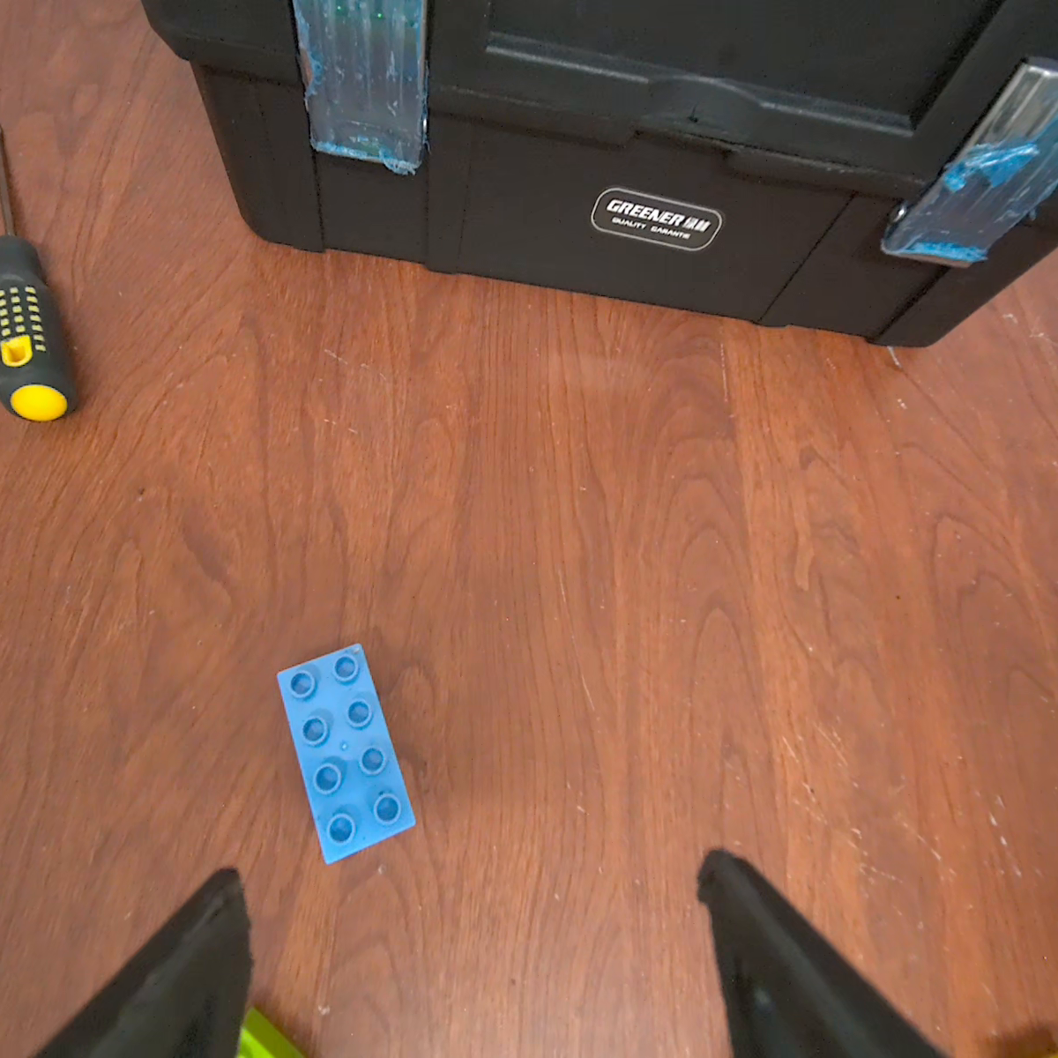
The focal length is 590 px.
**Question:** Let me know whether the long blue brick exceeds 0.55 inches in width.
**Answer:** Yes

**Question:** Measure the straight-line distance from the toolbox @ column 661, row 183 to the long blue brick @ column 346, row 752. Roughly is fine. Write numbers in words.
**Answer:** Ten inches

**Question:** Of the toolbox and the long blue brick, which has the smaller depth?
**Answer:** The long blue brick

